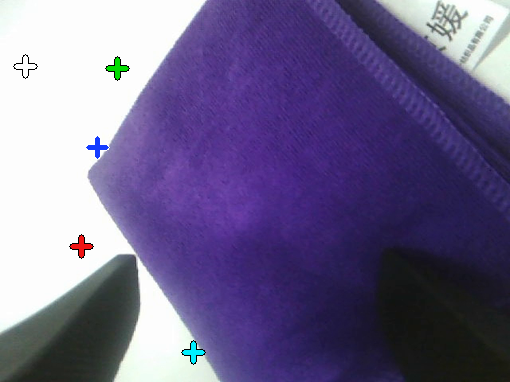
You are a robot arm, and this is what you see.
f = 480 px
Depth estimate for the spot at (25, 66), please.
24.6 cm
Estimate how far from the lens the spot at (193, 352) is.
23.0 cm
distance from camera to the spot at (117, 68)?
22.0 cm
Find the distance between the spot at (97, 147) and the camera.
23.6 cm
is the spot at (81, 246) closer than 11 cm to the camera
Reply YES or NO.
NO
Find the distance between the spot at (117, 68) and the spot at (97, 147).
4.1 cm
